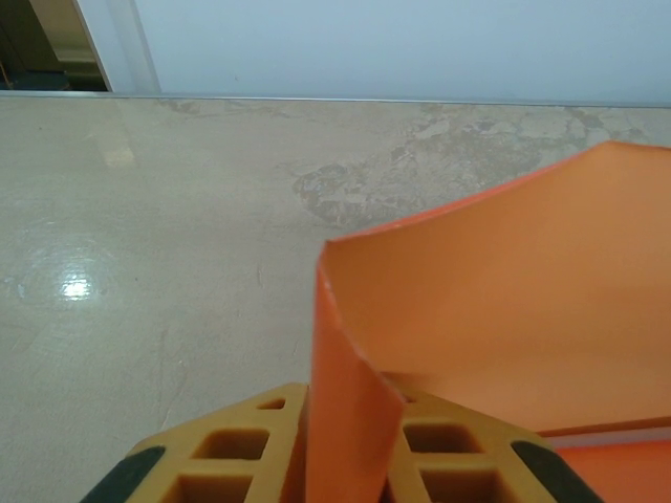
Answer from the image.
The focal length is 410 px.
Q: Checking: how far is the spot at pixel (x=636, y=119) from my camera right now? A rough figure will do. Answer in a sentence.
A: That's 18 in.
Q: checking depth order, the spot at pixel (x=606, y=21) or the spot at pixel (x=290, y=222) nearer the camera? Tell me briefly.
A: The spot at pixel (x=290, y=222).
Q: which is nearer, the spot at pixel (x=245, y=134) or the spot at pixel (x=141, y=45)
Answer in a sentence.
A: The spot at pixel (x=245, y=134) is closest.
Q: Which has more distance from the camera: the spot at pixel (x=201, y=290) or the spot at pixel (x=568, y=106)? Tell me briefly.
A: The spot at pixel (x=568, y=106), I'd say.
Q: The spot at pixel (x=245, y=134) to the spot at pixel (x=141, y=45), how far? A rough figure will do. Tell me briefly.
A: Approximately 8 in.
Q: How far do you reckon the spot at pixel (x=290, y=222) is from the spot at pixel (x=636, y=119)? A rough figure will do. Answer in a sentence.
A: My estimate is 17 in.
Q: For the log: distance between the spot at pixel (x=606, y=21) and the spot at pixel (x=568, y=106)? A rough figure will do. Tell me briefly.
A: 4 in
